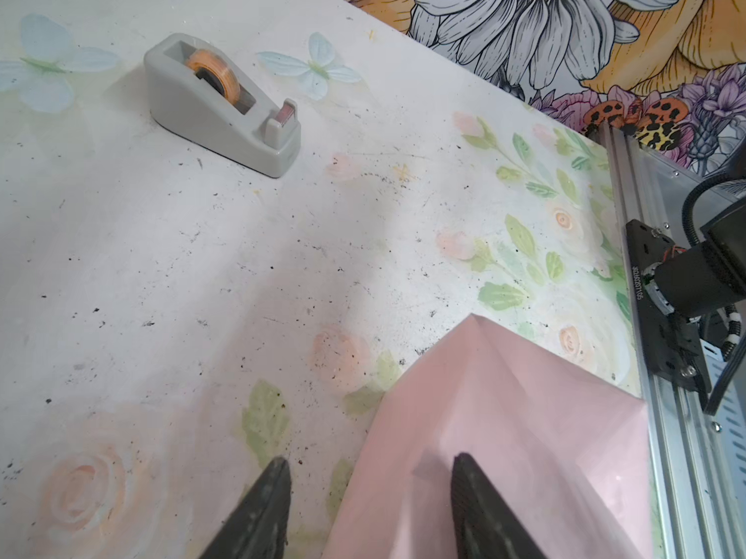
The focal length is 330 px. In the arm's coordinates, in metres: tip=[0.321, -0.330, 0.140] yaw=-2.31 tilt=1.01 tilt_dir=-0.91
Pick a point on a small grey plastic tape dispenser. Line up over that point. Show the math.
Small grey plastic tape dispenser: pixel (251, 131)
Where the gripper would land: (314, 485)
Offset right in the image ≈ -0.074 m
Offset up in the image ≈ 0.234 m
Image right, in the arm's axes = (cos(yaw), sin(yaw)) = (cos(-2.31), sin(-2.31)) = (-0.674, -0.739)
Image up, in the arm's axes = (-sin(yaw), cos(yaw)) = (0.739, -0.674)
Move = offset right × image right + offset up × image up = -0.074 × (-0.674, -0.739) + 0.234 × (0.739, -0.674) = (0.223, -0.103) m
New position = tip + move = (0.321, -0.330) + (0.223, -0.103) = (0.544, -0.433) m
Distance to move = √(0.223² + (-0.103)²) = 0.246 m
Lined up before the move (within 0.02 m)? 0.246 ≥ 0.02, so no
